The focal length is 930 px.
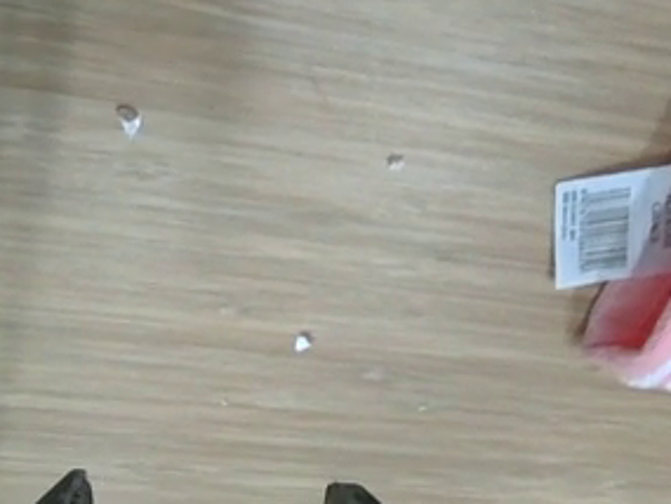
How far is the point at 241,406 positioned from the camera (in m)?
0.256

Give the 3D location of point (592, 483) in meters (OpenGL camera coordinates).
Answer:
(0.083, -0.076, -0.304)

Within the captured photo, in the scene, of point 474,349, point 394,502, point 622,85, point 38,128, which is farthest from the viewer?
point 394,502

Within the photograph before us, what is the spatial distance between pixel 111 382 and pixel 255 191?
0.065 m

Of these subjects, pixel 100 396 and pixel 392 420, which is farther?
pixel 392 420

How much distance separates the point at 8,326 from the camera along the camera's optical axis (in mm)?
228

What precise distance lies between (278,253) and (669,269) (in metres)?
0.108

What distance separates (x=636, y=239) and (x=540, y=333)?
3.6 centimetres

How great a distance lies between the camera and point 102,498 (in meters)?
0.259

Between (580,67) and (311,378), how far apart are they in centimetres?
10.4

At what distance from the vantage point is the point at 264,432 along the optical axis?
263 mm

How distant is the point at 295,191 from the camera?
9.12 inches

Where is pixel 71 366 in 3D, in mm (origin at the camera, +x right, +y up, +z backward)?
(-70, -30, -238)

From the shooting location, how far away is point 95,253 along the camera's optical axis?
0.739 ft

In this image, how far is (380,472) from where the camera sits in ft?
0.917

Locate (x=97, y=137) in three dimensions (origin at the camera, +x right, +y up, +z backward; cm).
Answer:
(-5.5, 2.6, -21.3)

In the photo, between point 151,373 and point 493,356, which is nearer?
point 151,373

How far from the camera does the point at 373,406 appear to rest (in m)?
0.267

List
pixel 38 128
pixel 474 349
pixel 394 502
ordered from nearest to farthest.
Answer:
pixel 38 128 < pixel 474 349 < pixel 394 502

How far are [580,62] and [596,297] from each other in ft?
0.224

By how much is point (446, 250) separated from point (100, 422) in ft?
0.343

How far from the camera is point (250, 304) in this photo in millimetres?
242
